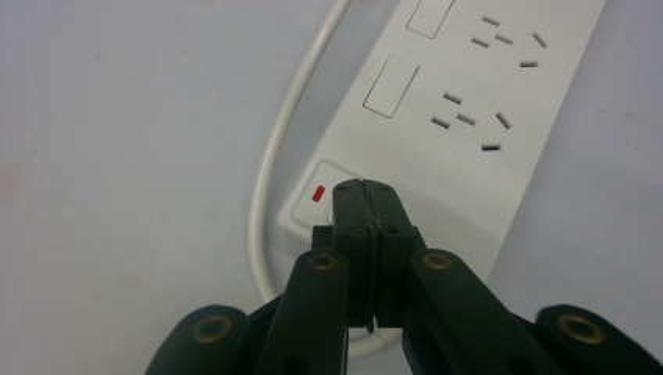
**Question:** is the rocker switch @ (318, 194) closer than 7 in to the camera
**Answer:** yes

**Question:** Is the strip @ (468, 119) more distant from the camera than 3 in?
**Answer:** yes

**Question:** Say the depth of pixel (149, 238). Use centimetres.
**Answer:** It's roughly 16.3 cm from the lens.

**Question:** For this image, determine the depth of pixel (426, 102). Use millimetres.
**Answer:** Depth: 146 mm.

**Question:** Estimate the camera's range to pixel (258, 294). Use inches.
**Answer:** 6.1 in from the camera.

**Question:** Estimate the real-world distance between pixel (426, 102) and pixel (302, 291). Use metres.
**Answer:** Roughly 0.109 m.

